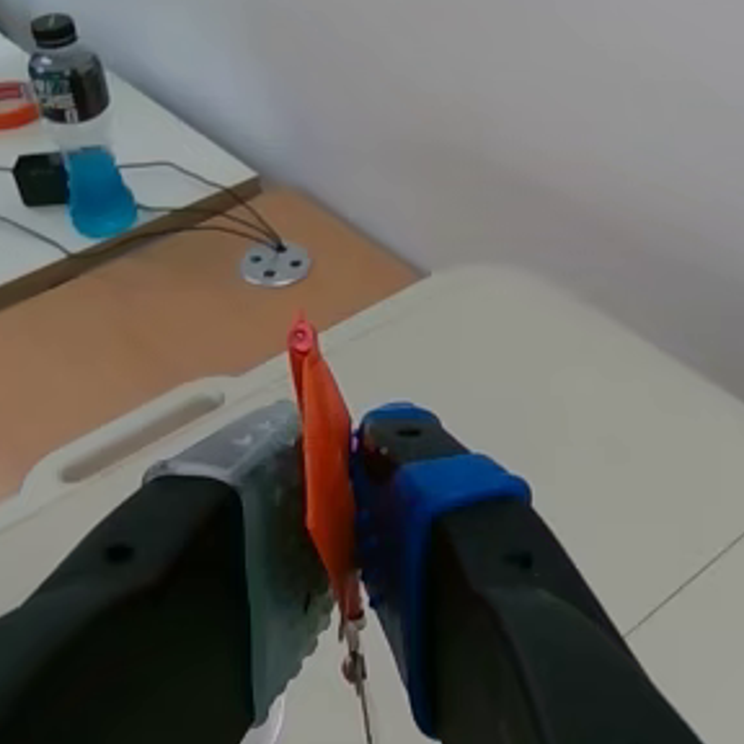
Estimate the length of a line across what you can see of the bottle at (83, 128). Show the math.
Actual size ≈ 22.9 cm
Endpoints: (49, 14), (115, 234)
Size in the image = √((115 − 49)² + (234 − 14)²) = 230 px
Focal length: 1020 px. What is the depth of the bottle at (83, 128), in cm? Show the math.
Distance = focal length × actual size ÷ size in the image = 1020 × 22.9 ÷ 230 = 101.6 cm
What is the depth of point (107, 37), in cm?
132.5
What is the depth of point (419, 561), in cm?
10.2
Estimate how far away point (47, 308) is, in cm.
99.6
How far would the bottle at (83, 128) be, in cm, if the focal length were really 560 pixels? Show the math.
Distance = focal length × actual size ÷ size in the image = 560 × 22.9 ÷ 230 = 55.8 cm
